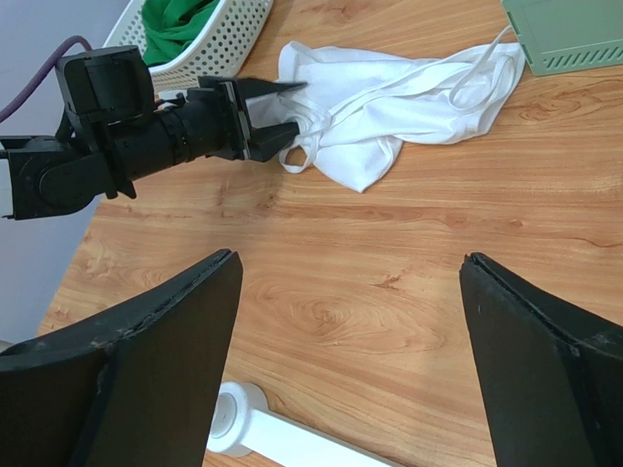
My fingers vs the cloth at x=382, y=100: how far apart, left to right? right 32 millimetres
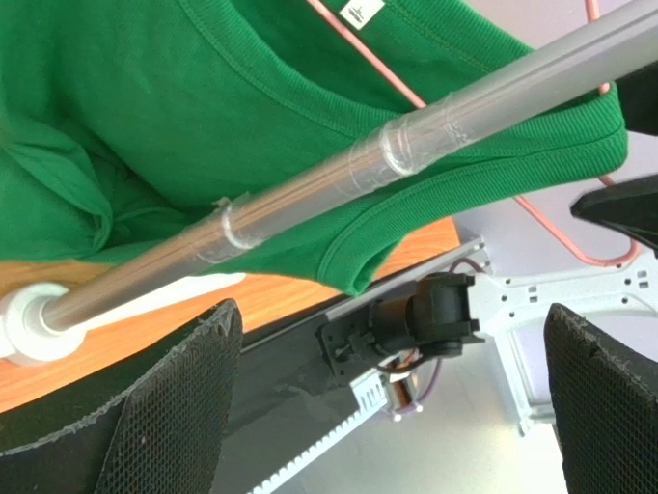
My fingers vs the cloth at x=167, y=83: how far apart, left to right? left 119 millimetres
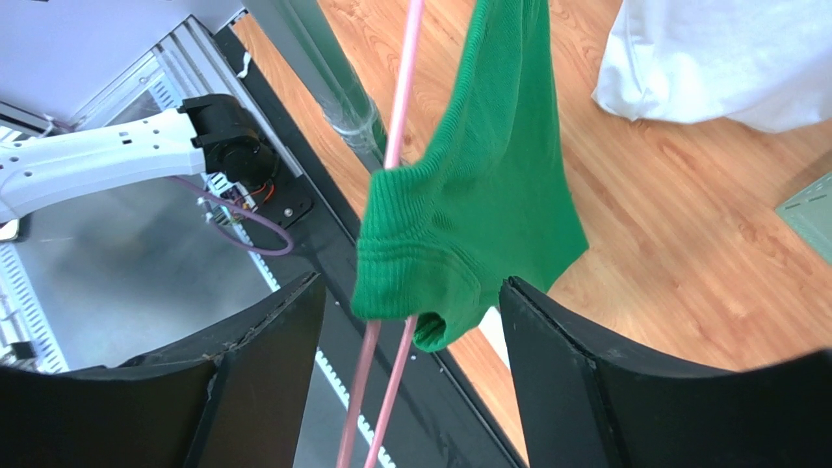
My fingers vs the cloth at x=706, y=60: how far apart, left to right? right 298 millimetres
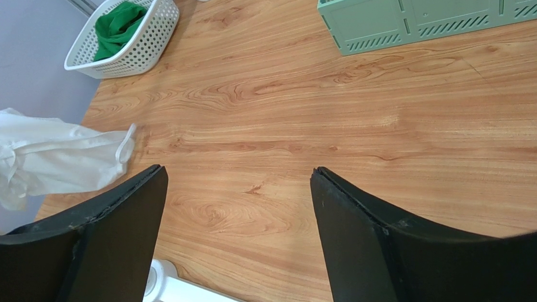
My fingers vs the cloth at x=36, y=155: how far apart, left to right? left 308 millimetres
